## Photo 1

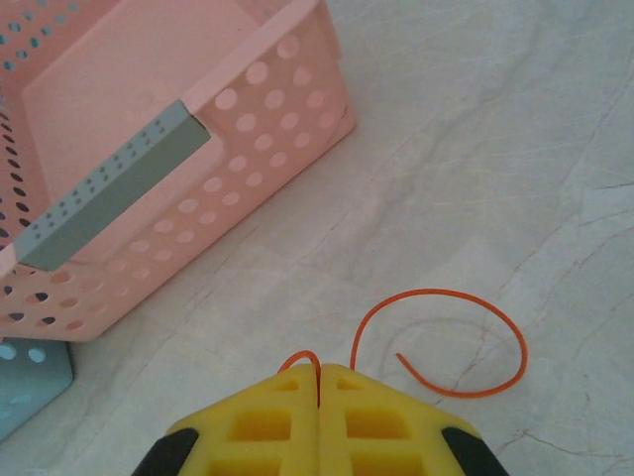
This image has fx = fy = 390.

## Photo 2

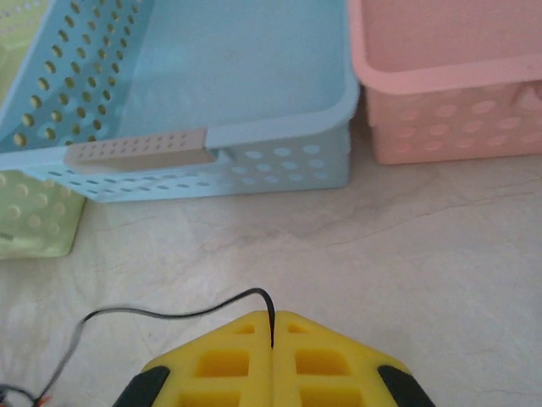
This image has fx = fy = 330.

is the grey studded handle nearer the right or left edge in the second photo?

Left

